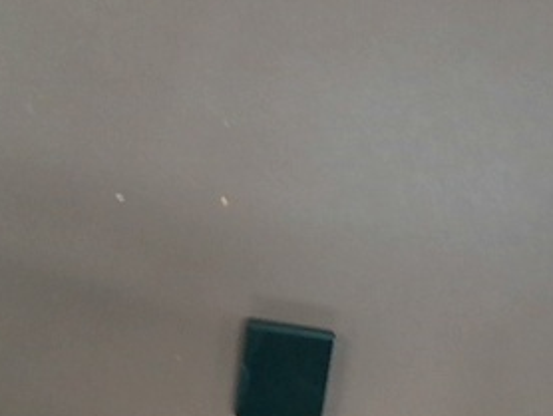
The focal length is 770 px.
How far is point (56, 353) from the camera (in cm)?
63.7
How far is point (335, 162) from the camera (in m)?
0.617
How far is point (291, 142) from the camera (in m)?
0.615
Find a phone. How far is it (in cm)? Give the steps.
Position in the image: (287, 375)
Endpoints: (239, 368), (327, 382)
Size in pixels = √((327 − 239)² + (382 − 368)²) = 89 px
Actual size ≈ 7.3 cm
Depth = focal length × actual size / size in pixels = 770 × 7.3 / 89 = 63.2 cm
